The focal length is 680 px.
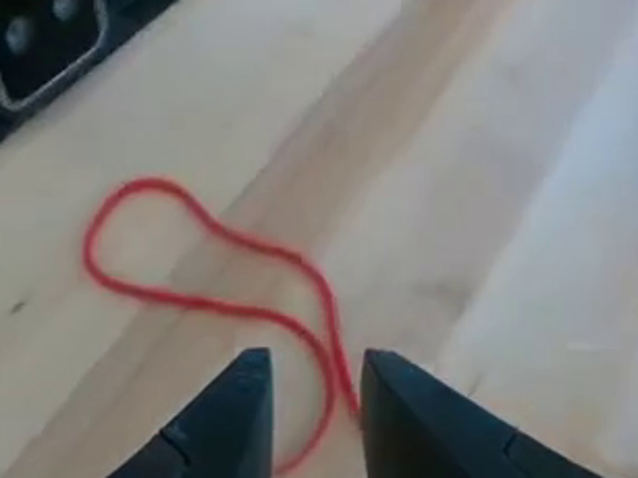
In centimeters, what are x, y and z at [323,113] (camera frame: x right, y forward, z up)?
(0.1, 22.8, 4.1)

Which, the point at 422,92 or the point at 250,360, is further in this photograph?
the point at 422,92

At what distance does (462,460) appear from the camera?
0.233 feet

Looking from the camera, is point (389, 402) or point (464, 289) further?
point (464, 289)

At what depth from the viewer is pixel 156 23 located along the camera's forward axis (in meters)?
0.235

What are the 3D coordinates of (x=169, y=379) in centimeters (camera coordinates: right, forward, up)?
(-3.9, 17.1, -3.6)

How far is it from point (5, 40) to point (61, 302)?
2.77 inches

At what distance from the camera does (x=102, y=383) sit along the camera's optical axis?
0.545 feet

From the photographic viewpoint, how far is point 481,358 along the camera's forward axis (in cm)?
19.2

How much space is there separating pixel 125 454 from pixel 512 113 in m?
0.173

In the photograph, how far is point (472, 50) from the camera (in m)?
0.259

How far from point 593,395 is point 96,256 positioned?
14.3cm

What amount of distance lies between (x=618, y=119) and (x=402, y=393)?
20.2 cm

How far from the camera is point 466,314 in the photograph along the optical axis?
198mm

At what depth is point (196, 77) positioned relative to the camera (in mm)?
225

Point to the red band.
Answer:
(217,294)

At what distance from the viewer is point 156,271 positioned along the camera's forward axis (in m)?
0.185

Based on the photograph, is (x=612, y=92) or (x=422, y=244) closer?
(x=422, y=244)
